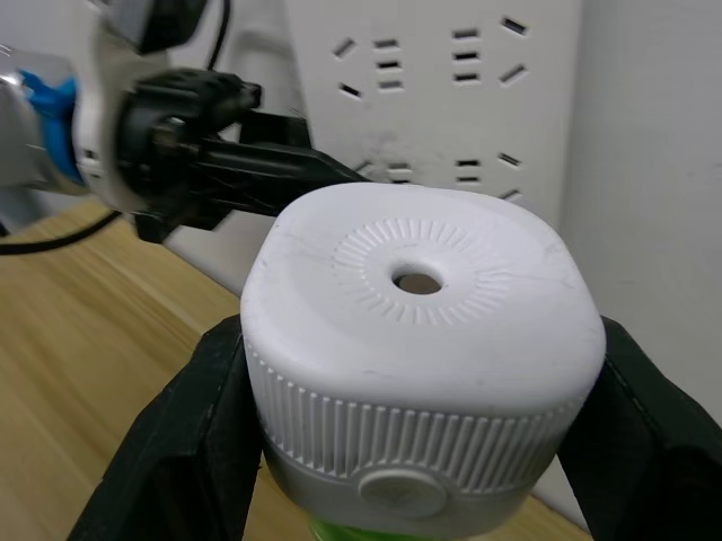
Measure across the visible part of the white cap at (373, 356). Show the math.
Physical size: about 5.2 cm
Opposite edges: (245, 342), (594, 380)
Size in the image = sqrt((594 - 245)^2 + (380 - 342)^2) = 351 px
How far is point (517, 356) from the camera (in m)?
0.06
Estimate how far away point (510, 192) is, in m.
0.15
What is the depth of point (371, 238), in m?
0.08
